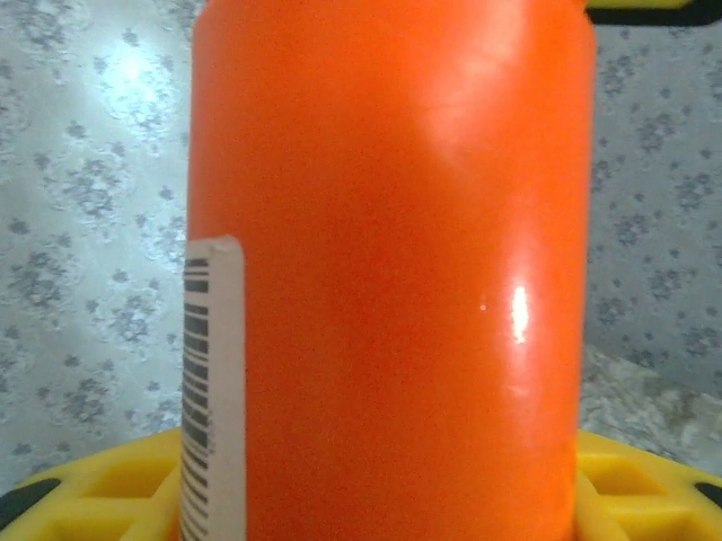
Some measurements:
Roughly how far is point (2, 233) from the bottle at (389, 259) in the actual scene?
Approximately 40.6 centimeters.

how far away is point (483, 517) from the camera in this shot
Roughly 4.7 centimeters.

camera to point (669, 338) distance pls
The depth is 61.1 centimeters.

What's the depth of the bottle at (389, 259) in this frame?
The bottle at (389, 259) sits about 4.4 centimeters away.

How far off is point (72, 186) from whoever took this picture?
Looks like 35.9 centimeters.

